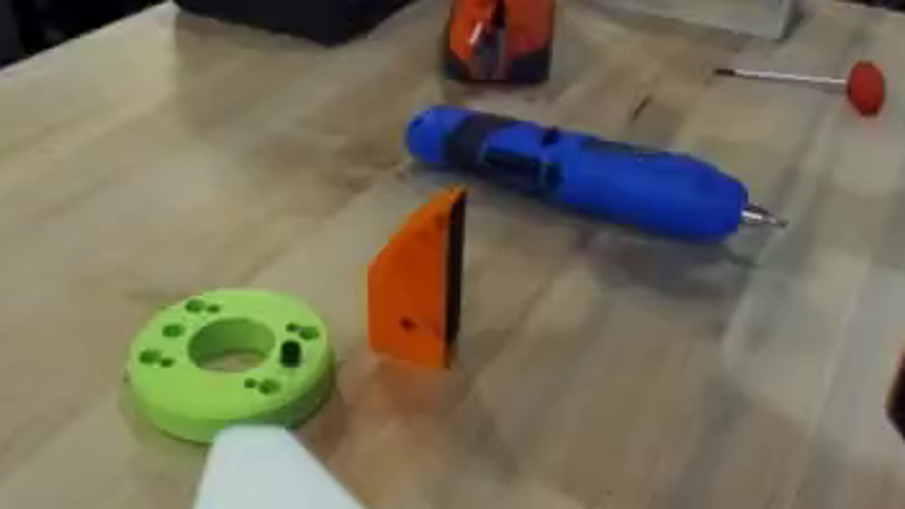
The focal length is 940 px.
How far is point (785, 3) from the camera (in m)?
0.776
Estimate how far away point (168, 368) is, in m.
0.398
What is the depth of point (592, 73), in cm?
72.4
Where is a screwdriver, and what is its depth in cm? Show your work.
Position in the image: (579, 173)
Edges: (405, 137), (777, 218)
Span in the image = √((777 - 405)² + (218 - 137)²) = 381 px
True span ≈ 22.2 cm
Depth = focal length × true span / span in the image = 940 × 22.2 / 381 = 54.8 cm
